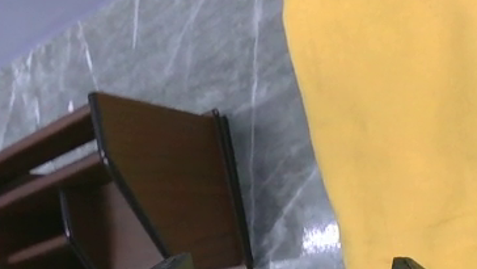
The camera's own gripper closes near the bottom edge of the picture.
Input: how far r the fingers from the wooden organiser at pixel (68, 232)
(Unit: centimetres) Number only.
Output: 29.5
